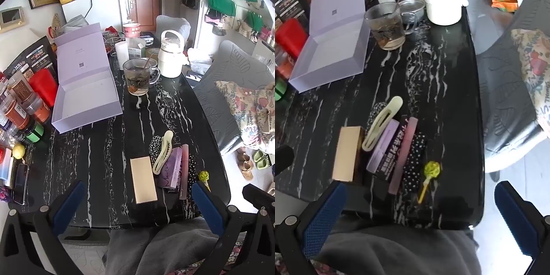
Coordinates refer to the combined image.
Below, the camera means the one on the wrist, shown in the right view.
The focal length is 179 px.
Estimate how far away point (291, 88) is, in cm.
48.7
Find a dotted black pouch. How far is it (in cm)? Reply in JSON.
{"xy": [414, 163], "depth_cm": 29.1}
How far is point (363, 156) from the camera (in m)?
0.317
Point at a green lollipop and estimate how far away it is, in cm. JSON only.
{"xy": [431, 173], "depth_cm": 27.4}
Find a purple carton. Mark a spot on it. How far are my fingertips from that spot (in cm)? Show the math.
Where the fingertips would meet: at (422, 178), depth ≈ 12.9 cm
Purple carton: at (382, 150), depth ≈ 27.8 cm
Ahead = object depth - fingertip depth = 27.8 - 12.9 = 14.9 cm
Right of the fingertips ≈ -6.2 cm
Down from the fingertips ≈ -0.2 cm
Distance = √(ahead² + right² + down²) = √(14.9² + (-6.2)² + (-0.2)²) = 16.1 cm
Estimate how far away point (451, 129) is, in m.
0.336
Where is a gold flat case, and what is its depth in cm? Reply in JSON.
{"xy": [347, 153], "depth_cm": 29.5}
